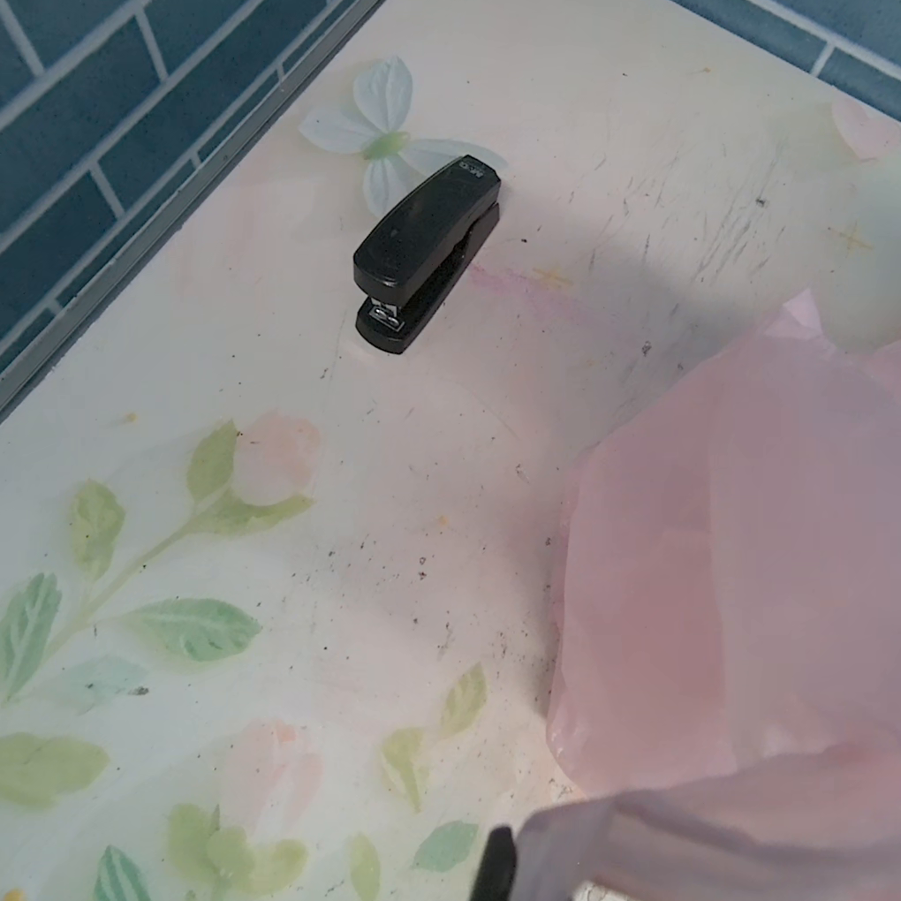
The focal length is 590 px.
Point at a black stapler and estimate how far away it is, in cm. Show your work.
Position in the image: (422, 249)
Opposite edges: (359, 332), (482, 161)
Apparent size = √((482 − 359)² + (332 − 161)²) = 211 px
Physical size ≈ 10.7 cm
Depth = focal length × physical size / apparent size = 590 × 10.7 / 211 = 29.9 cm
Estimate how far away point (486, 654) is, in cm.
27.1
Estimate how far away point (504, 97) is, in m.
0.380
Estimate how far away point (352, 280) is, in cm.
32.3
